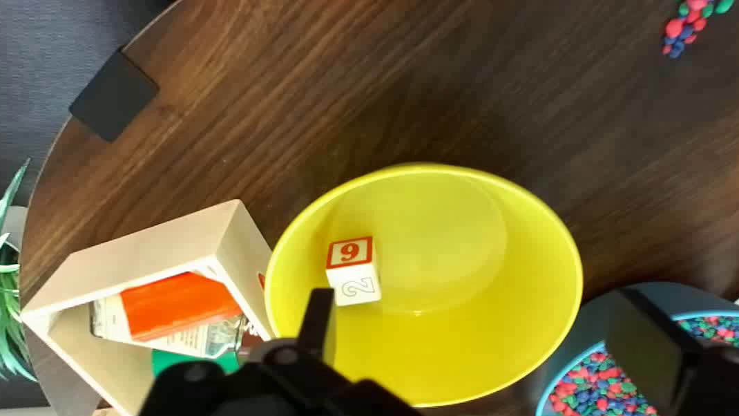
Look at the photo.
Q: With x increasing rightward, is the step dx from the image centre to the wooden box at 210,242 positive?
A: no
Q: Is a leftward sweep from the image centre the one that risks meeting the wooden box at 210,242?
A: yes
